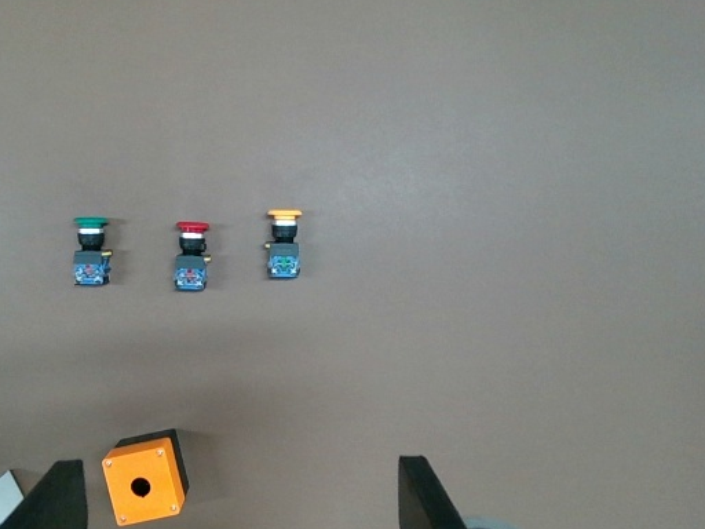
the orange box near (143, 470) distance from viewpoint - 59 cm
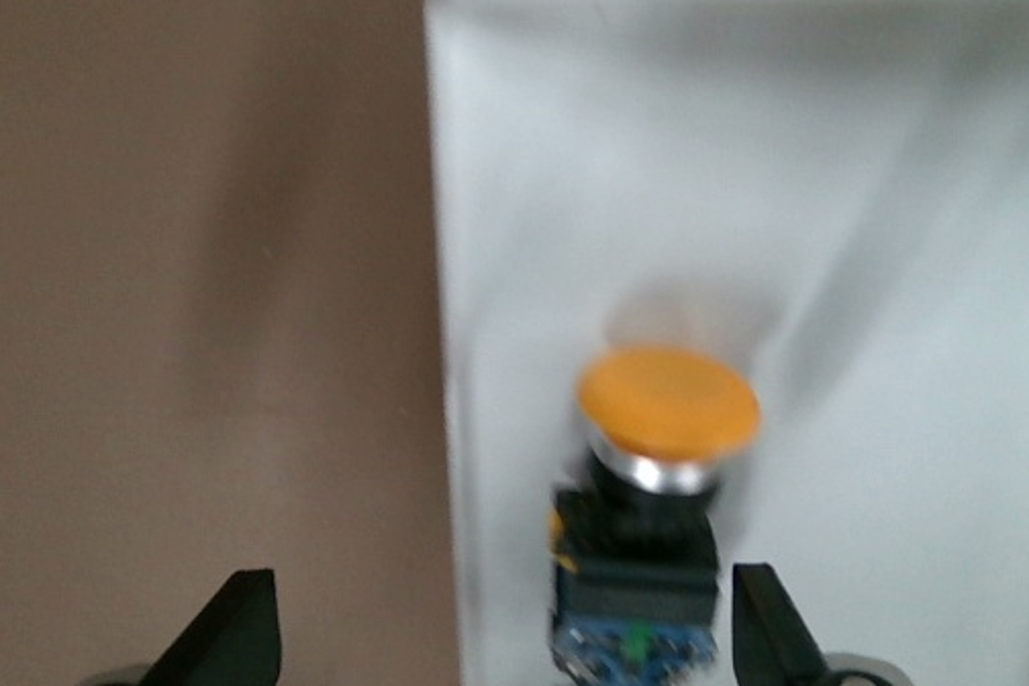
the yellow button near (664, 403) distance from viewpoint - 18 cm
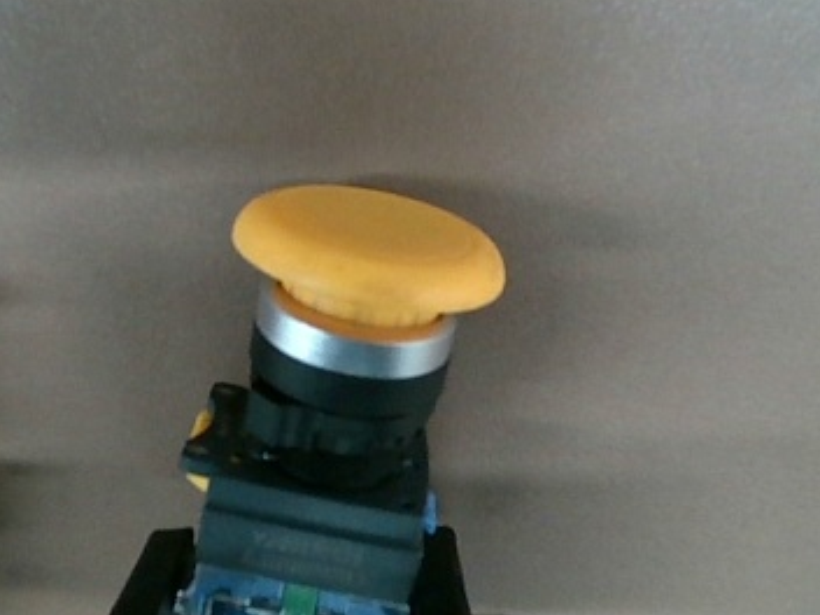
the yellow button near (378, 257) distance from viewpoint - 13 cm
